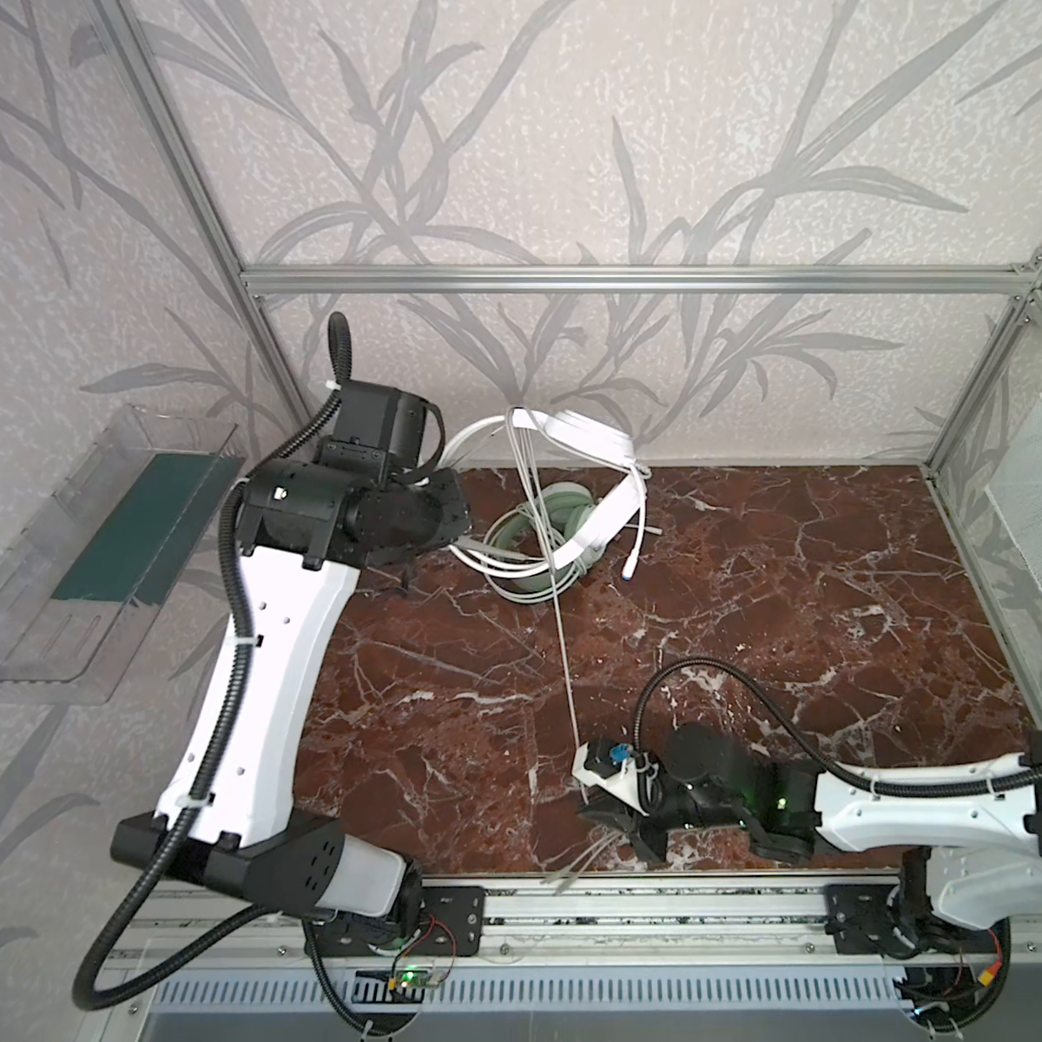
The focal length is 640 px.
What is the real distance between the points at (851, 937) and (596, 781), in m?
0.377
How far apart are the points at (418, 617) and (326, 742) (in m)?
0.221
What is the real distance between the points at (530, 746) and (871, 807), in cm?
48.8
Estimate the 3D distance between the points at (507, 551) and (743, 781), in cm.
32.1
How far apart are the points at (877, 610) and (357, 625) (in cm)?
83.6
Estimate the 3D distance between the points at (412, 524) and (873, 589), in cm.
81.0
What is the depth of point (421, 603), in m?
1.040
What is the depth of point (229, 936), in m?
0.458
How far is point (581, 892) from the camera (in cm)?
78.7
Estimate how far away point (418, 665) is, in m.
0.972
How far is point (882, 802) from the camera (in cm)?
53.2
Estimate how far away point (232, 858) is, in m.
0.374
